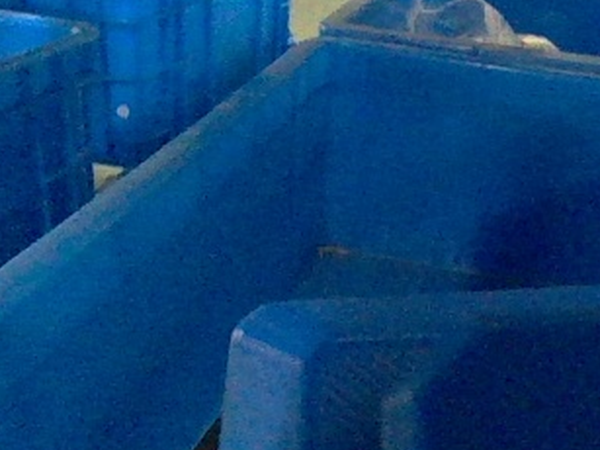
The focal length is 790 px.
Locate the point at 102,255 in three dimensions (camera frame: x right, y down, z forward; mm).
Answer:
(-68, 10, 294)

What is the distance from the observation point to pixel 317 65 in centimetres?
51.0

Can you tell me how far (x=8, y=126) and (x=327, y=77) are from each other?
193 millimetres

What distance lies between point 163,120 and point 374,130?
25.2 cm

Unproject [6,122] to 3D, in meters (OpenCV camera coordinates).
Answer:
(-0.162, -0.058, 0.473)

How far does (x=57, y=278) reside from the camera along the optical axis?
270 millimetres

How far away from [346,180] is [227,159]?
0.598 ft

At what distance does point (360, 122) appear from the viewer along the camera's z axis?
540mm

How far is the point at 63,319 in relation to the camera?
277 mm

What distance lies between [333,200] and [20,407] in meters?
0.336

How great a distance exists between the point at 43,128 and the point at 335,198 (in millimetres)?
193

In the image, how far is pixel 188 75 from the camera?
0.752 metres

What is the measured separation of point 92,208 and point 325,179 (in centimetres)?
27.9

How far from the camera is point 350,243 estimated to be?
0.579 m

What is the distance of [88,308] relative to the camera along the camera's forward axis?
0.954 ft

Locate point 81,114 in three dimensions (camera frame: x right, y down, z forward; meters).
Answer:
(-0.139, -0.072, 0.537)

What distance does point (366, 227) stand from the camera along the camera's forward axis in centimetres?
57.1

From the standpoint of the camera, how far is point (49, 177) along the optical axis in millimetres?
522
